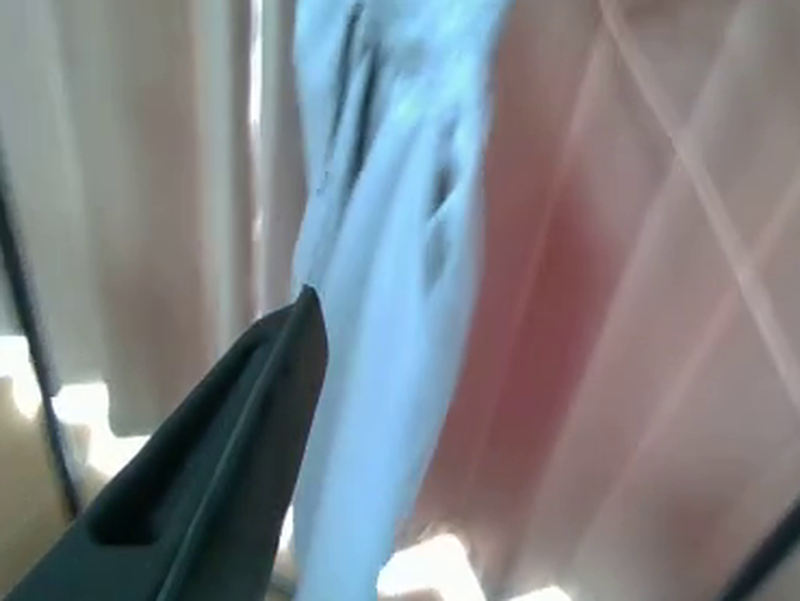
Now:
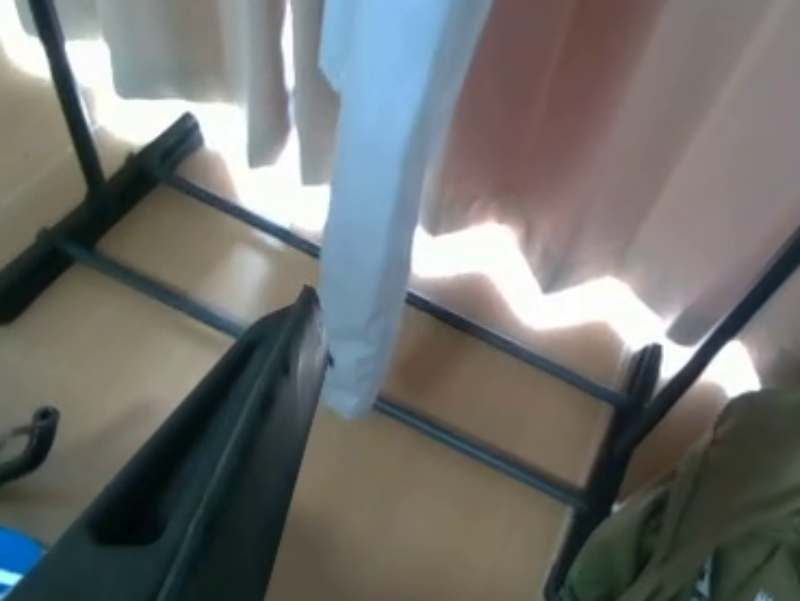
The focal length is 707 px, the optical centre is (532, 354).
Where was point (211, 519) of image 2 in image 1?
on the gripper
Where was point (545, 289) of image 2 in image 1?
[491, 599]
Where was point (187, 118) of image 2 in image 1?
hidden
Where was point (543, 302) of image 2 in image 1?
out of view
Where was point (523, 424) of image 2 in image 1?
out of view
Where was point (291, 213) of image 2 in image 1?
hidden
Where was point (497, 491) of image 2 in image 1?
out of view
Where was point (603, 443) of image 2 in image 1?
out of view
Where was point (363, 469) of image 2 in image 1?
out of view
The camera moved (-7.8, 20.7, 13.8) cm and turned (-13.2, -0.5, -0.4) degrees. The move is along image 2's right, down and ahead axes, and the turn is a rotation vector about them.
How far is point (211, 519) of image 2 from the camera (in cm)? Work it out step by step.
In image 1: it moves with the camera, so can't triangulate
Depth ≈ 10.4 cm
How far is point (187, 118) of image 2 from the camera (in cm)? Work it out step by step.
In image 1: hidden, so can't triangulate
Depth ≈ 91.2 cm
